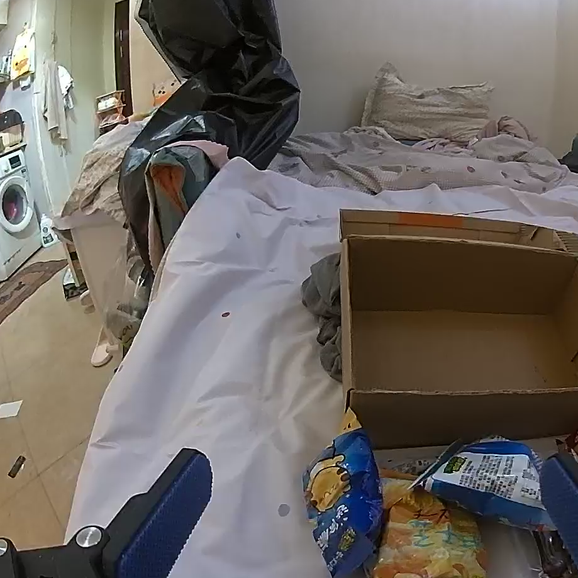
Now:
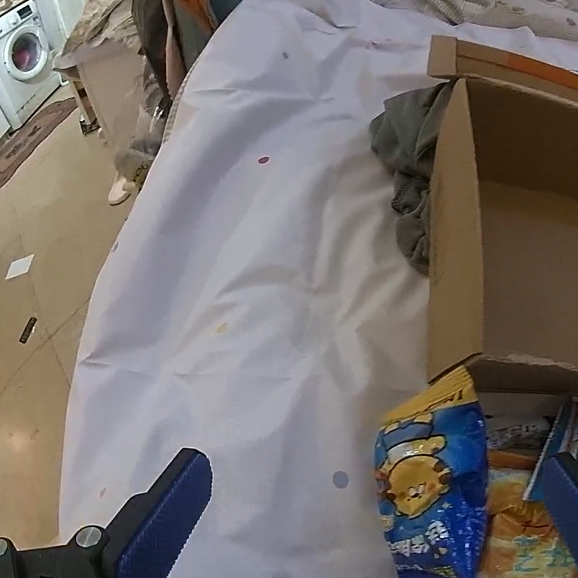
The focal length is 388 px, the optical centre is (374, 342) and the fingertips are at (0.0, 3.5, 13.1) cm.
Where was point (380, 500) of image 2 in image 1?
[308, 509]
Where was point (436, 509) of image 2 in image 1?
[341, 500]
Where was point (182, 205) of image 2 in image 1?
[169, 342]
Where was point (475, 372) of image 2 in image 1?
[357, 410]
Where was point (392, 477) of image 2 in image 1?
[313, 488]
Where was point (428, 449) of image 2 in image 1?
[333, 463]
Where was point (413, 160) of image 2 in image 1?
[329, 305]
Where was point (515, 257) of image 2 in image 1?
[405, 358]
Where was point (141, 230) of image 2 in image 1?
[141, 355]
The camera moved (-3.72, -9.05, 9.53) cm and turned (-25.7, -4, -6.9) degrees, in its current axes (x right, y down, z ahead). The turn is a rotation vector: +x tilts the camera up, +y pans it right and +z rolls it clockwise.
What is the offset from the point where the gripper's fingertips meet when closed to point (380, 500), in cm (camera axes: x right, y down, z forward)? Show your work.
Match in image 1: (308, 509)
Lens distortion: large, but it mostly cancels out here
Without the rotation = (308, 509) rotated by (25.7, 4, 6.9) degrees = (332, 319)
Disparity in y = 319 - 500 = -181 px
Pixels from centre = 319 - 342 = -23 px
Depth = (focal length * move down - pixels from centre * move ahead) / disparity = (388 * (-9.05) - (-23) * 9.53) / (-181) = (-3511.4 - (-219.19)) / (-181) = -3292.21 / (-181) = 18.2 cm
Right of the camera: about 0.3 cm
Down from the camera: about 7.8 cm
Offset = (right, down, depth) - fingertips = (0.3, 7.8, 18.2) - (0.0, 3.5, 13.1) = (0.3, 4.3, 5.1) cm
Between the fingers? no
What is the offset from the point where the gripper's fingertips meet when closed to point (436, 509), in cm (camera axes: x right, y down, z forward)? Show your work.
Match in image 1: (341, 500)
Lens distortion: large, but it mostly cancels out here
Without the rotation = (341, 500) rotated by (25.7, 4, 6.9) degrees = (363, 315)
Disparity in y = 315 - 509 = -194 px
Pixels from centre = 315 - 342 = -27 px
Depth = (focal length * move down - pixels from centre * move ahead) / disparity = (388 * (-9.05) - (-27) * 9.53) / (-194) = (-3511.4 - (-257.31)) / (-194) = -3254.09 / (-194) = 16.8 cm
Right of the camera: about 2.9 cm
Down from the camera: about 7.8 cm
Offset = (right, down, depth) - fingertips = (2.9, 7.8, 16.8) - (0.0, 3.5, 13.1) = (2.9, 4.3, 3.7) cm
Between the fingers? no
